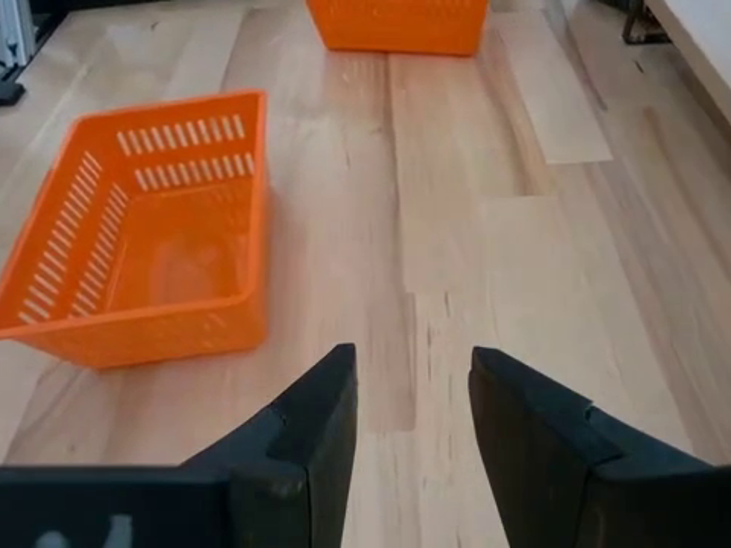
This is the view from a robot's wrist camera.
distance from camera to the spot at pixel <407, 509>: 8 inches
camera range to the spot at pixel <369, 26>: 15 inches
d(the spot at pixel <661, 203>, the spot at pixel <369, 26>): 10 inches
